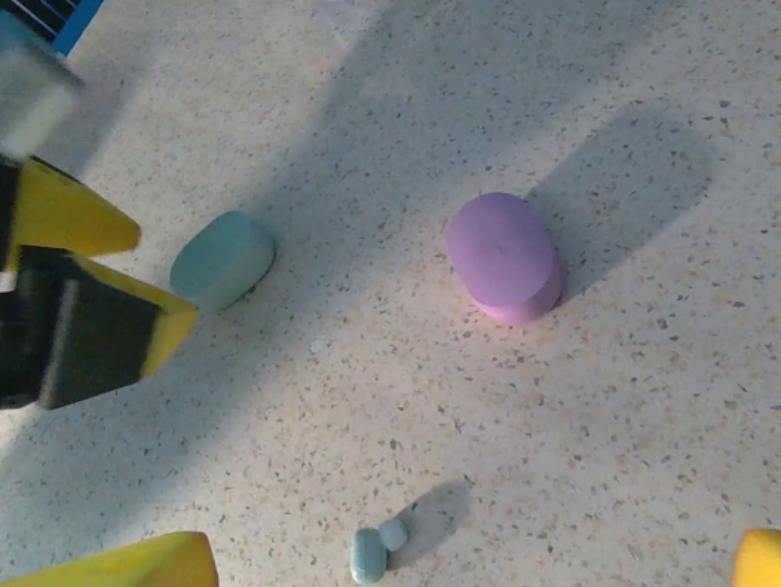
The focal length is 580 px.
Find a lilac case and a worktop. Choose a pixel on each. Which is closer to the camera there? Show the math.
Lilac case: at (505, 254), depth ~ 23.6 cm
Worktop: at (729, 431), depth ~ 20.4 cm
Compare the depths: 20.4 < 23.6
Answer: worktop
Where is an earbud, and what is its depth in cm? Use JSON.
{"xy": [370, 552], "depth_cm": 22.8}
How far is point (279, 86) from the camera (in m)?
0.390
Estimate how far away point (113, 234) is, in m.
0.311
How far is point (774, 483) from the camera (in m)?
0.193
